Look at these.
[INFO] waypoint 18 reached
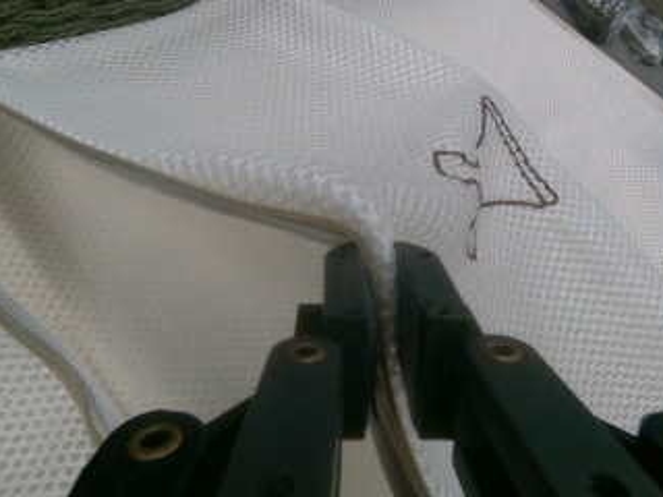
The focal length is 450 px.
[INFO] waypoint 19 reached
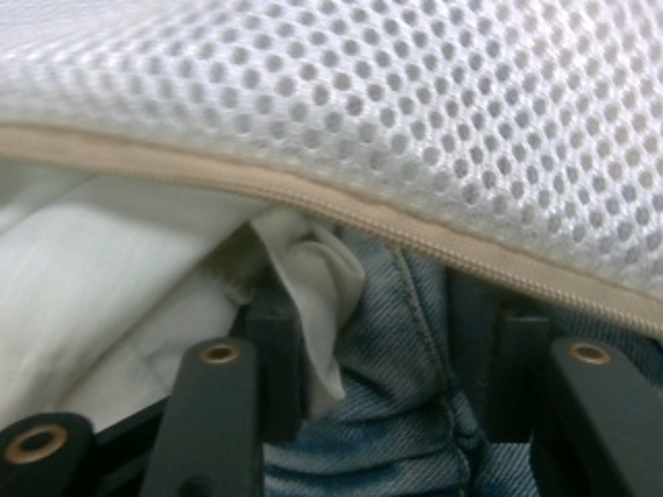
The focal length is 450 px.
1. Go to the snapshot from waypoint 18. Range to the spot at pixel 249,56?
Approximately 25.4 centimeters
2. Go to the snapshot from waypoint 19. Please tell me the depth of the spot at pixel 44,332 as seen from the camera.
Approximately 8.4 centimeters
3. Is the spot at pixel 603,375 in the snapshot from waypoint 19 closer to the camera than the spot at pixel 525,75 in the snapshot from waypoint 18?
Yes
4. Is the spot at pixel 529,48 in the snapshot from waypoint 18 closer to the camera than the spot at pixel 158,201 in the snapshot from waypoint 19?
No
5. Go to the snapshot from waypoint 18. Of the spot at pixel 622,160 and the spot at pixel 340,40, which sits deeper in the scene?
The spot at pixel 622,160
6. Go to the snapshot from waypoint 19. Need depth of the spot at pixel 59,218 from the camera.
Approximately 8.8 centimeters
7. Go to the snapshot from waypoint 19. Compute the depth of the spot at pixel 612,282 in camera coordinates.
Approximately 8.6 centimeters
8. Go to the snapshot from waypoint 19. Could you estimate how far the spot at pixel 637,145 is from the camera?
Approximately 9.0 centimeters
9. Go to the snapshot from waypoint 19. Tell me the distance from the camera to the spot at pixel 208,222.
Approximately 9.1 centimeters
